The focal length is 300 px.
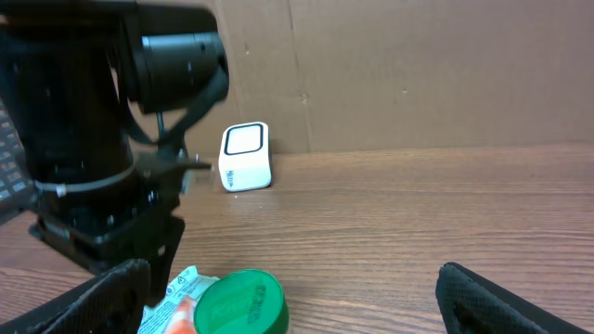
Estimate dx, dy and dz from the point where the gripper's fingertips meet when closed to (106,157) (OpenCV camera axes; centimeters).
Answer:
(-11.9, -4.0, 9.5)

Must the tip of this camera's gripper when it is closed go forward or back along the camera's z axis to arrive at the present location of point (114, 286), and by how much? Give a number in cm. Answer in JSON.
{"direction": "back", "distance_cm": 1.7}

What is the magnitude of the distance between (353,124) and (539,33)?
32.2cm

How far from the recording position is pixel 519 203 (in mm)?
394

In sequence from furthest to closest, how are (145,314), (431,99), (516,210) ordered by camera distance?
(431,99) → (516,210) → (145,314)

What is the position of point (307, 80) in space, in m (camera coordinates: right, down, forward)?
(0.026, -0.167, 0.591)

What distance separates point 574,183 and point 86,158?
0.567 meters

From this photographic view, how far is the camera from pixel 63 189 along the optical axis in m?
0.180

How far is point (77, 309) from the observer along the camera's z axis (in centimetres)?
6.6

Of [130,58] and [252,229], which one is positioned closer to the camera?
[130,58]

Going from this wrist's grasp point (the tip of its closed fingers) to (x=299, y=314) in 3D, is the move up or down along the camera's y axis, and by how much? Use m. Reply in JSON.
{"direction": "down", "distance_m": 0.112}

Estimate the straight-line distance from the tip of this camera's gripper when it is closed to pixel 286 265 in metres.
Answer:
0.277

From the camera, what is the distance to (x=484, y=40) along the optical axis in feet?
1.580

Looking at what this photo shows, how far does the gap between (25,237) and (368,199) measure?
58.2cm

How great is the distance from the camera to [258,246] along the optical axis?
1.312ft

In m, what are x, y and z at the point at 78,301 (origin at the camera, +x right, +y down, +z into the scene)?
(-0.048, 0.030, 0.066)

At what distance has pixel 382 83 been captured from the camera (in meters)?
0.555

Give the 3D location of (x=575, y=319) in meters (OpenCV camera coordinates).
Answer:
(0.235, 0.129, 0.250)

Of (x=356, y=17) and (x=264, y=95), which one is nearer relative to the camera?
(x=356, y=17)

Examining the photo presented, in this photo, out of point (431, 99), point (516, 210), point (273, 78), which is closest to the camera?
point (516, 210)

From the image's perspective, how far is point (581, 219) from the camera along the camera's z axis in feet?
1.151

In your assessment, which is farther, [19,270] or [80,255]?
[19,270]

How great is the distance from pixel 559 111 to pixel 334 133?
381 mm

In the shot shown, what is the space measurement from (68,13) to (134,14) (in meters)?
0.032

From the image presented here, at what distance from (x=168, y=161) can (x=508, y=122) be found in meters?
0.561

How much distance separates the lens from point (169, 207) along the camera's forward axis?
219 mm

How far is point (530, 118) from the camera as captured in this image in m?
0.514
